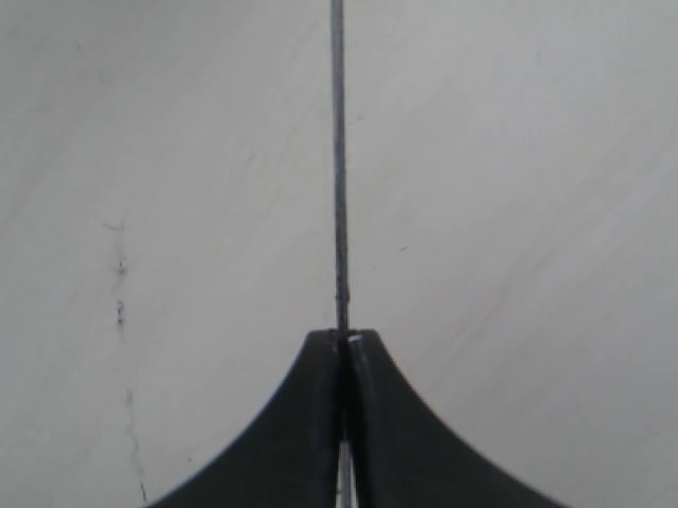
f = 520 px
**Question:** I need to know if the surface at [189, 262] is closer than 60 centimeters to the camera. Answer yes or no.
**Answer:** Yes.

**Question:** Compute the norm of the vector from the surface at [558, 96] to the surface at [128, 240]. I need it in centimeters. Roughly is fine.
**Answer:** 21 centimeters.

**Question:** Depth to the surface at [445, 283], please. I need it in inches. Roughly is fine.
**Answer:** 10 inches.

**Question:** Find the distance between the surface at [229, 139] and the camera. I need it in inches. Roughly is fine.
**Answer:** 9 inches.

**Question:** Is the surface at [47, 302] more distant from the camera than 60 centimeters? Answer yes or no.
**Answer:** No.

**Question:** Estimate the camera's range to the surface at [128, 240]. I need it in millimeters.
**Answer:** 257 millimeters.

